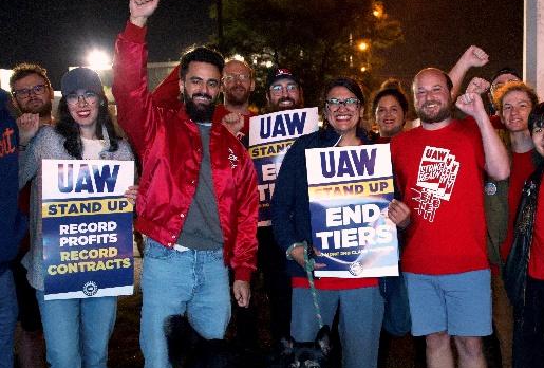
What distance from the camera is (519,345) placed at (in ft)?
14.9

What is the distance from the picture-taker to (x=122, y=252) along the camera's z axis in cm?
471

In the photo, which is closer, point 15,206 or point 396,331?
point 15,206

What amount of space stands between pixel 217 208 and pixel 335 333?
187 cm

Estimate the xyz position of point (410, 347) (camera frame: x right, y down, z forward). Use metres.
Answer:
(1.39, 1.64, 7.36)

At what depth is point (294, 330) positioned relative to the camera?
4.83m

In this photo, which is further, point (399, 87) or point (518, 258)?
point (399, 87)

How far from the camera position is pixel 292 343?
4.07m

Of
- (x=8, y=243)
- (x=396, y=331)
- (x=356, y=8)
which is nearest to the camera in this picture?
(x=8, y=243)

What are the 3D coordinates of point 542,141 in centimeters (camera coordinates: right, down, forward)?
(155, -25, 418)

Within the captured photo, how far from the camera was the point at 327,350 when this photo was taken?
4.07 meters

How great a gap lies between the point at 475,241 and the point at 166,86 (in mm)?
2179

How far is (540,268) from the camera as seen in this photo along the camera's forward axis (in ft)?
13.9

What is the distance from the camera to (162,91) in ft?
16.0

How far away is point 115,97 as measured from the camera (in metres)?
4.40

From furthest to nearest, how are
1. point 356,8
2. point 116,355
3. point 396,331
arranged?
point 356,8 → point 116,355 → point 396,331

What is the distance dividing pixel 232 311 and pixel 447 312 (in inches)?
94.4

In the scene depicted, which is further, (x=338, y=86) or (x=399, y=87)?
(x=399, y=87)

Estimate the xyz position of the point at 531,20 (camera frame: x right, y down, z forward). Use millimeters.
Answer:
(2168, -1370, 6173)

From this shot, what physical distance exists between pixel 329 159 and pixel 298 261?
668 millimetres

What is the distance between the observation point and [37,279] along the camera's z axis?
4.66 m

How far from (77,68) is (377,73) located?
26.8m

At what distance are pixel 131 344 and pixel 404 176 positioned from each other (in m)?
3.92
